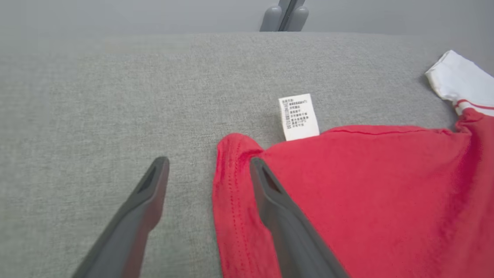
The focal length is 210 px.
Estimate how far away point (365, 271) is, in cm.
12.7
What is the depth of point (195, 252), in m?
0.13
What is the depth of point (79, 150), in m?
0.15
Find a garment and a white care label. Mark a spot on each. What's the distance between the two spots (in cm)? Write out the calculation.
Garment: at (391, 186), depth ≈ 15.5 cm
White care label: at (299, 122), depth ≈ 15.7 cm
Offset in the image plane ≈ 8.3 cm
Depth offset = 15.7 - 15.5 = 0.2 cm
Distance = √(offset in the image plane² + depth offset²) = √(8.3² + 0.2²) = 8.3 cm
